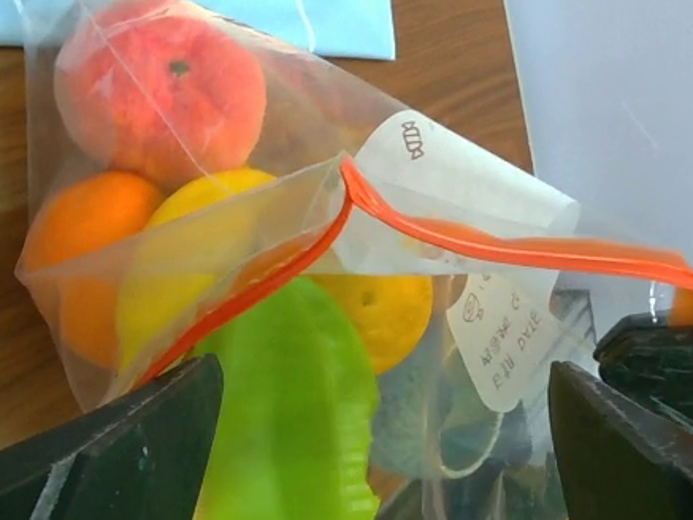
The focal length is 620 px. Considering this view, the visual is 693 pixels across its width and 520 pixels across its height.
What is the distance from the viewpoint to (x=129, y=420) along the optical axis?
104 mm

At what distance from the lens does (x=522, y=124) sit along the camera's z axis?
608 millimetres

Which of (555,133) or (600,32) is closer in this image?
(600,32)

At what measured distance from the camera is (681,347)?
0.414ft

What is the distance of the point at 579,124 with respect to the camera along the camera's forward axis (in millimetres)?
641

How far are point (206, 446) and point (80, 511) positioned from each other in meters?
0.054

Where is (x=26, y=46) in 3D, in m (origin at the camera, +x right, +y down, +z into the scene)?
(-0.137, -0.092, 0.281)

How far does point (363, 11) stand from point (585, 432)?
14.97 inches

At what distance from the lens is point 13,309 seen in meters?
0.283

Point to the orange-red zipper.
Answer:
[533,251]

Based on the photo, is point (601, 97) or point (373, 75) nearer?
point (373, 75)

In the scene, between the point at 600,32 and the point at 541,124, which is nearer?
the point at 600,32

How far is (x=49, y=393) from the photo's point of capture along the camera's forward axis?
0.294 meters

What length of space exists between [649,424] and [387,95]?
0.390 m

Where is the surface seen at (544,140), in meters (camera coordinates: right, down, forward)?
(0.222, -0.134, 0.675)

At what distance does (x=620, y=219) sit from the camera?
2.134 feet

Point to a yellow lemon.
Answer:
(208, 256)

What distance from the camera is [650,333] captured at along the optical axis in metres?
0.133
